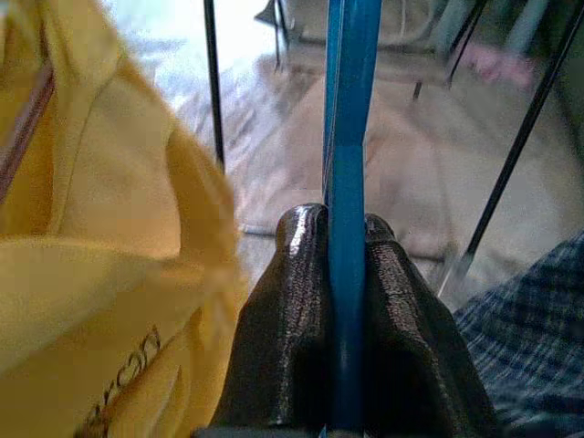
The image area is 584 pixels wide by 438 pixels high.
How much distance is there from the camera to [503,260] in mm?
889

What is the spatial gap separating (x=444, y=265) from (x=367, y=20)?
898mm

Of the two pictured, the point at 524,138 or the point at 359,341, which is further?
the point at 524,138

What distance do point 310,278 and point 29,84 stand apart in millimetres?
178

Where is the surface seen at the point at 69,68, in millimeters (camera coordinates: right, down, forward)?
(-106, -70, 179)

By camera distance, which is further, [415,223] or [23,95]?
[415,223]

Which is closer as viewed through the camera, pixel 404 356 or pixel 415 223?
pixel 404 356

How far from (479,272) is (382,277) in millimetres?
922

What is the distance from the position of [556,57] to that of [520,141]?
4.87 inches

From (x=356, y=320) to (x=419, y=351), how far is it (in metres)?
0.014

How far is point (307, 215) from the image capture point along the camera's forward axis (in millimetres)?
84

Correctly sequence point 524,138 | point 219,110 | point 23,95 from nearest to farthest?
1. point 23,95
2. point 524,138
3. point 219,110

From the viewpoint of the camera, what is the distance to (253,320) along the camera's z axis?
63mm

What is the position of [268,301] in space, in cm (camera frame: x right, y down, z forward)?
(-0.4, 1.5, 6.4)

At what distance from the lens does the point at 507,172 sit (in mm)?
626

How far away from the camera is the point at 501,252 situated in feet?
2.953

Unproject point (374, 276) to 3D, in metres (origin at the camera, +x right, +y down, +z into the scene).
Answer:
(0.015, 0.011, 0.068)

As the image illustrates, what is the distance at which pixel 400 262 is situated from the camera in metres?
0.070

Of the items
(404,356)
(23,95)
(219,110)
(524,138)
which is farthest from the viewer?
(219,110)

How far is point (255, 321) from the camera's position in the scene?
0.063m

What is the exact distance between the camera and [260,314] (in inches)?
2.48

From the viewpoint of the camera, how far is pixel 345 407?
0.065m

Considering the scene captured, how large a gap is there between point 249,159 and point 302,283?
3.389 feet
